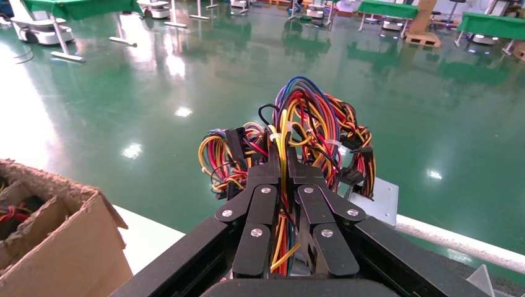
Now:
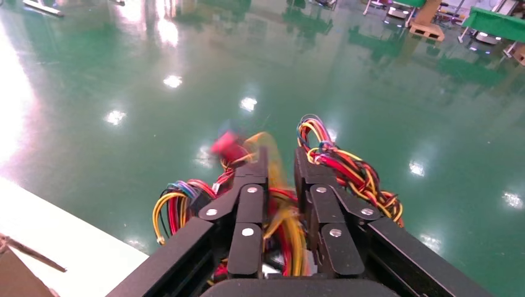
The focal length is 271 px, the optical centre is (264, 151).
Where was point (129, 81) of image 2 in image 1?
[146, 111]
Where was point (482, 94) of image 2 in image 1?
[486, 93]
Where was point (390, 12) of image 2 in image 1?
[385, 25]
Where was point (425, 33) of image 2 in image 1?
[421, 41]
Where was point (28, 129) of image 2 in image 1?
[60, 160]
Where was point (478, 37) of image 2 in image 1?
[475, 39]
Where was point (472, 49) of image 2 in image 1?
[470, 51]
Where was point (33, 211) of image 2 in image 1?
hidden
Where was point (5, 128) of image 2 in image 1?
[41, 162]
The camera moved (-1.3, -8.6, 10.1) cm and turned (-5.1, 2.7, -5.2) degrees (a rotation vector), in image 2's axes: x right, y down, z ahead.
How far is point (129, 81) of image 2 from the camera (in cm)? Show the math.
Match in image 1: (146, 111)
Lens distortion: small
Without the rotation = (146, 111) rotated by (5.1, -2.7, 5.2) degrees = (133, 73)
Parallax in y = 73 - 81 = -8 px, too small to triangulate
Depth ≈ 217.7 cm
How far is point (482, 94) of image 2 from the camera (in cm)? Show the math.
Match in image 1: (486, 93)
Lens distortion: small
Without the rotation = (486, 93) rotated by (5.1, -2.7, 5.2) degrees = (475, 90)
Parallax in x = 475 - 482 = -7 px, too small to triangulate
Depth ≈ 334.8 cm
